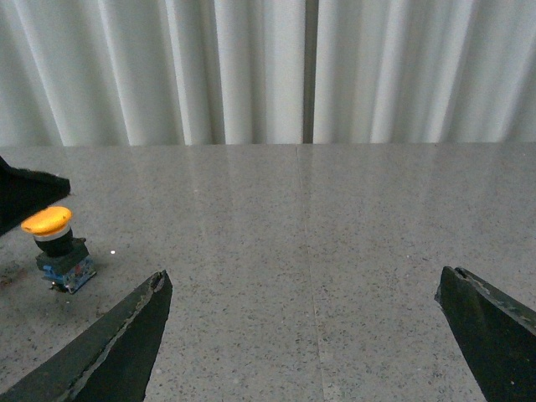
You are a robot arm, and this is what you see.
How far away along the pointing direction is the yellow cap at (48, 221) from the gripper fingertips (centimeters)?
16.2 centimeters
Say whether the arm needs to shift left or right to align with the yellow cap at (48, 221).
left
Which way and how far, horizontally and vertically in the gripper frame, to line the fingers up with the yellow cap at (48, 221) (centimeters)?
left 19.7 centimeters and down 8.5 centimeters
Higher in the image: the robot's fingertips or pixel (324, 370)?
the robot's fingertips
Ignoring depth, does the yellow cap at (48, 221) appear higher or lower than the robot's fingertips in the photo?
higher
